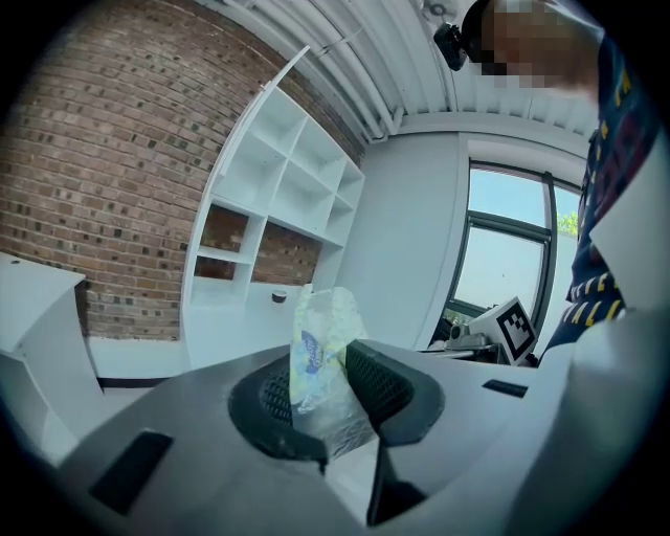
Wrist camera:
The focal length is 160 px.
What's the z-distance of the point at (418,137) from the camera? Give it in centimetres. 131.6 centimetres
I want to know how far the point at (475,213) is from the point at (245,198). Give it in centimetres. 191.3 centimetres
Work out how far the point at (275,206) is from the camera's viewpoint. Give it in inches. 39.4 inches
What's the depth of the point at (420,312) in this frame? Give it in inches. 45.7 inches
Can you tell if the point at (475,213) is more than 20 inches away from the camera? yes
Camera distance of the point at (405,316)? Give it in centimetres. 121.4 centimetres
